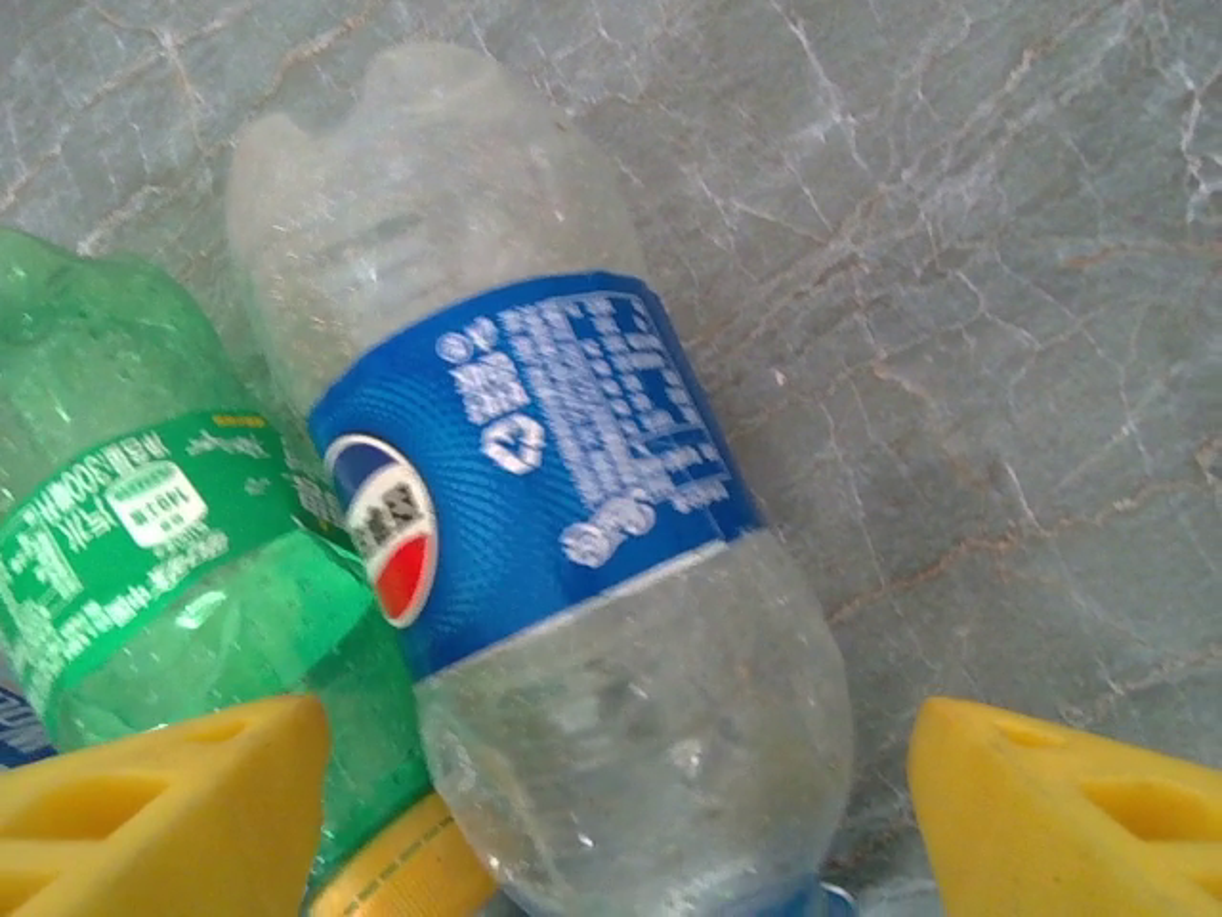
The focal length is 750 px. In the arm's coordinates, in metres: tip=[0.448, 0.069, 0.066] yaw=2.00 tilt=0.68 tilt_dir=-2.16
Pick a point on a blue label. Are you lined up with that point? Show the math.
Blue label: at (552, 518)
Going straight down, the gripper lands at: (621, 733)
Error right in the image ≈ -0.002 m
Error up in the image ≈ 0.026 m
Image right, in the arm's axes = (cos(yaw), sin(yaw)) = (cos(2.00), sin(2.00)) = (-0.416, 0.909)
Image up, in the arm's axes = (-sin(yaw), cos(yaw)) = (-0.909, -0.416)
Move = error right · image right + error up · image up = -0.002 · (-0.416, 0.909) + 0.026 · (-0.909, -0.416) = (-0.023, -0.013) m
New position = tip + move = (0.448, 0.069) + (-0.023, -0.013) = (0.425, 0.056) m
Distance to move = √((-0.023)² + (-0.013)²) = 0.026 m
Lined up (within 0.02 m)? 0.026 ≥ 0.02, so no
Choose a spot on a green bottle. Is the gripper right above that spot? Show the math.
Green bottle: at (170, 556)
Going straight down, the gripper lands at: (621, 733)
Error right in the image ≈ -0.067 m
Error up in the image ≈ 0.022 m
Image right, in the arm's axes = (cos(yaw), sin(yaw)) = (cos(2.00), sin(2.00)) = (-0.416, 0.909)
Image up, in the arm's axes = (-sin(yaw), cos(yaw)) = (-0.909, -0.416)
Move = error right · image right + error up · image up = -0.067 · (-0.416, 0.909) + 0.022 · (-0.909, -0.416) = (0.008, -0.070) m
New position = tip + move = (0.448, 0.069) + (0.008, -0.070) = (0.456, -0.001) m
Distance to move = √(0.008² + (-0.070)²) = 0.070 m
Lined up (within 0.02 m)? 0.070 ≥ 0.02, so no
